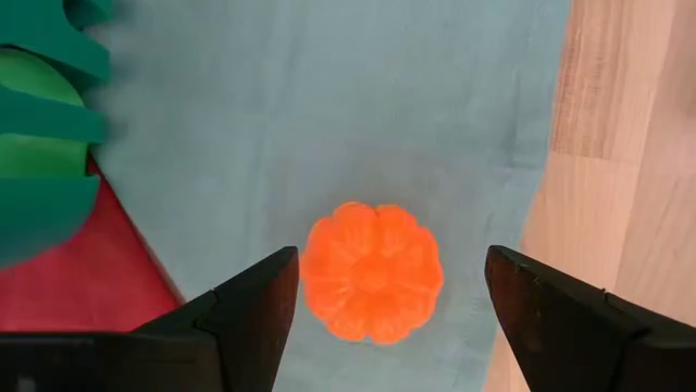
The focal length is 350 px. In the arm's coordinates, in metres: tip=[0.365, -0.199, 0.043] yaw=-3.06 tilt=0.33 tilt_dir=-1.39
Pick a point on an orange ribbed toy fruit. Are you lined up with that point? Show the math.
Orange ribbed toy fruit: pixel (372, 273)
Where the gripper would land: (382, 257)
Gap right in the picture ≈ -0.003 m
Gap up in the picture ≈ -0.005 m
Picture right, in the arm's axes = (cos(yaw), sin(yaw)) = (cos(-3.06), sin(-3.06)) = (-0.997, -0.082)
Picture up, in the arm's axes = (-sin(yaw), cos(yaw)) = (0.082, -0.997)
Move = gap right × picture right + gap up × picture up = -0.003 × (-0.997, -0.082) + (-0.005) × (0.082, -0.997) = (0.003, 0.005) m
New position = tip + move = (0.365, -0.199) + (0.003, 0.005) = (0.368, -0.194) m
Distance to move = √(0.003² + 0.005²) = 0.006 m
Lined up (within 0.02 m)? 0.006 < 0.02, so yes
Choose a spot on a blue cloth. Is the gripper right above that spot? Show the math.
Blue cloth: pixel (359, 109)
Where the gripper would land: (382, 257)
Gap right in the picture ≈ -0.007 m
Gap up in the picture ≈ 0.057 m
Picture right, in the arm's axes = (cos(yaw), sin(yaw)) = (cos(-3.06), sin(-3.06)) = (-0.997, -0.082)
Picture up, in the arm's axes = (-sin(yaw), cos(yaw)) = (0.082, -0.997)
Move = gap right × picture right + gap up × picture up = -0.007 × (-0.997, -0.082) + 0.057 × (0.082, -0.997) = (0.012, -0.056) m
New position = tip + move = (0.365, -0.199) + (0.012, -0.056) = (0.377, -0.255) m
Distance to move = √(0.012² + (-0.056)²) = 0.057 m
Lined up (within 0.02 m)? 0.057 ≥ 0.02, so no
